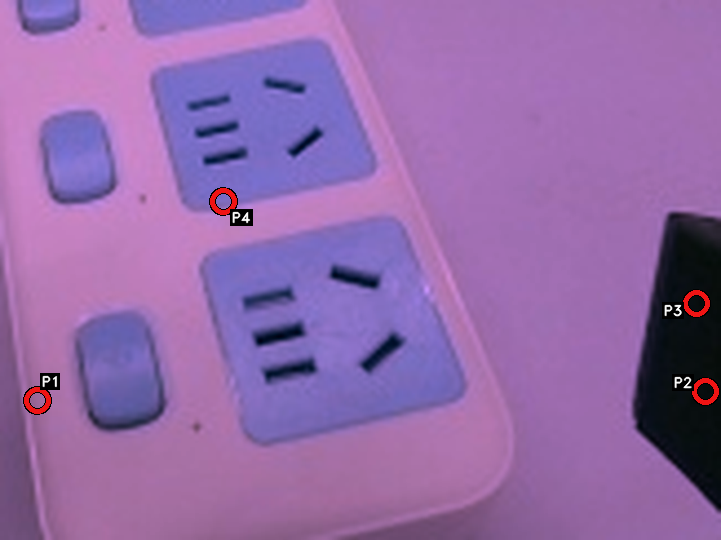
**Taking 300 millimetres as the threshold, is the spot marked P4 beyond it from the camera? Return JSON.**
{"estimate": false}

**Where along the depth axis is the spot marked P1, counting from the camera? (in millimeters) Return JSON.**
{"estimate_mm": 140}

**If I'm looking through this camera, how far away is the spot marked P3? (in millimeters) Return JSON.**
{"estimate_mm": 98}

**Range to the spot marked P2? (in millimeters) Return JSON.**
{"estimate_mm": 99}

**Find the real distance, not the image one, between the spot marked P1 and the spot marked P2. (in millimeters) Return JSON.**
{"estimate_mm": 91}

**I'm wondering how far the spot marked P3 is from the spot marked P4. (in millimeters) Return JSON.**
{"estimate_mm": 83}

